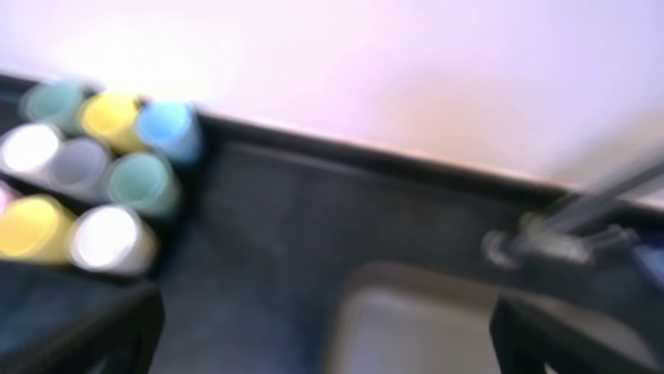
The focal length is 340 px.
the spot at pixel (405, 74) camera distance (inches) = 14.6
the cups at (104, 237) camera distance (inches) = 15.9
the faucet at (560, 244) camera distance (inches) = 16.9
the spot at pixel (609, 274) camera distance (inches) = 18.7
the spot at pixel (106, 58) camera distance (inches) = 18.0
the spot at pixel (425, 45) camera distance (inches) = 13.2
